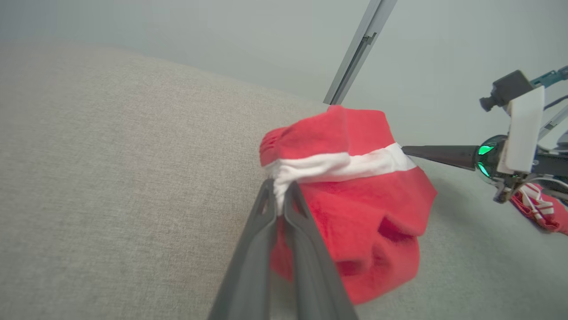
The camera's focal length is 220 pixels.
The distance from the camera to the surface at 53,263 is 4 inches.
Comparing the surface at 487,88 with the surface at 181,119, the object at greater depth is the surface at 487,88.
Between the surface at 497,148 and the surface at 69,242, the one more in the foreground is the surface at 69,242.
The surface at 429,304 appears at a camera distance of 7 inches.
